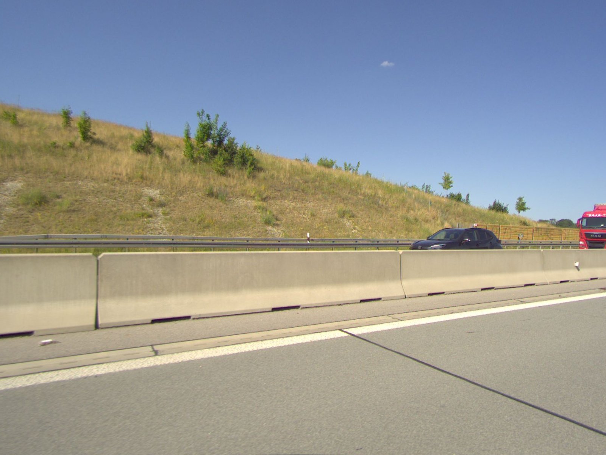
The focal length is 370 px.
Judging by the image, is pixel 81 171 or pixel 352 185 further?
pixel 352 185

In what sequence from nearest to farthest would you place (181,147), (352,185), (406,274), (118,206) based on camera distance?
(406,274), (118,206), (181,147), (352,185)

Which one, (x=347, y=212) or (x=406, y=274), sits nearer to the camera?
(x=406, y=274)

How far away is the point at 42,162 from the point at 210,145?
13845 mm

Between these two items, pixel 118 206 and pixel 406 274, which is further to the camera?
pixel 118 206

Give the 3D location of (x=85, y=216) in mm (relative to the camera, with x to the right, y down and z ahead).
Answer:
(-12819, -640, 21994)

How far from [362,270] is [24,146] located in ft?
94.8

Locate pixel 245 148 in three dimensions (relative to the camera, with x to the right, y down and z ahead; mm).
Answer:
(-5476, -7236, 35647)

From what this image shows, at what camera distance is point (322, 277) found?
7.35 meters

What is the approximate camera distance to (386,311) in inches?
266

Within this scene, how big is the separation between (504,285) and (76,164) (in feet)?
91.9

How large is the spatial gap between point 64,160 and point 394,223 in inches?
1083

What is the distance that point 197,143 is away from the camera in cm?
3466

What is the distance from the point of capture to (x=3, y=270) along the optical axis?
4.81 meters

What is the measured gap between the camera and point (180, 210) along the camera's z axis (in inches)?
1014

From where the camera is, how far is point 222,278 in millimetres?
6251

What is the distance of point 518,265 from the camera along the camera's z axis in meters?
10.9

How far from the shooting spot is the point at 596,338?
5374mm

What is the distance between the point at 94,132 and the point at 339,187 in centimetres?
2310

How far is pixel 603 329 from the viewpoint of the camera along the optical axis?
5.86 m

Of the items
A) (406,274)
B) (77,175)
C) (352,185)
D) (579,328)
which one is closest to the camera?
(579,328)

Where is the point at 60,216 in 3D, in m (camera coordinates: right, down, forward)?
(-13.95, -0.60, 21.40)

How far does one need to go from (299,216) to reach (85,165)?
1619 cm
